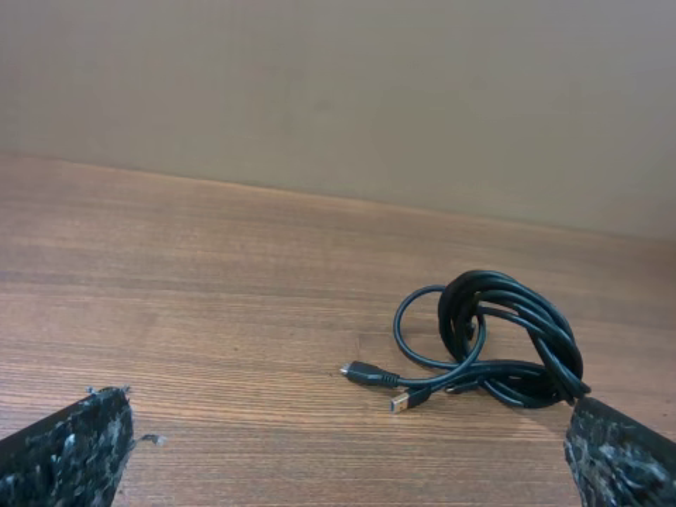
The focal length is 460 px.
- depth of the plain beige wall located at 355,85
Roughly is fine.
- Approximately 56 cm
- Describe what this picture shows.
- A bundled black cable with its connectors showing rests on a brown wood-grain surface in front of a plain wall, with dark, mottled gripper fingers at the lower left and lower right edges.
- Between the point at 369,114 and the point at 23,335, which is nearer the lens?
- The point at 23,335
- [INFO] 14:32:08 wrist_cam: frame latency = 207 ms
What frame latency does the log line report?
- The log line reports a frame latency of 207 ms.
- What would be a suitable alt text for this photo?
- A coiled black cable lies between two dark, speckled gripper fingers.
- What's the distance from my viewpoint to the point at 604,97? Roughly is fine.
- Approximately 58 cm
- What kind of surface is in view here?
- It is a brown surface with a wood-grain look.
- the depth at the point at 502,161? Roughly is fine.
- Approximately 62 cm
